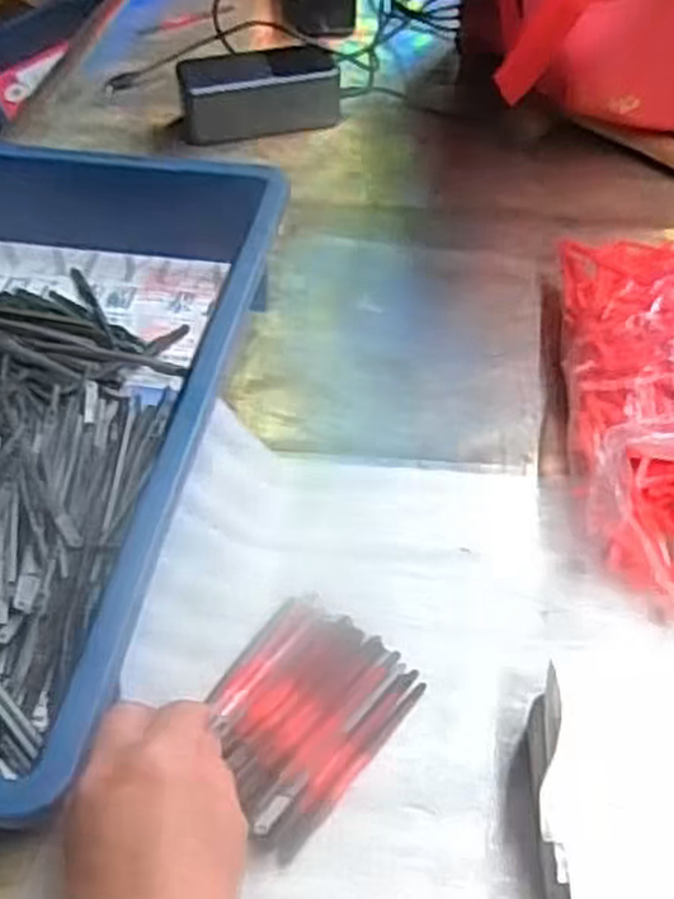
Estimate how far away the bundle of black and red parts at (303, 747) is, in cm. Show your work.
Opposite edges: (398, 651), (251, 839)
Real size ≈ 11.1 cm
Size in pixels = √((398 - 251)² + (839 - 651)²) = 239 px
Focal length ≈ 940 px
Depth = focal length × real size / size in pixels = 940 × 11.1 / 239 = 43.7 cm
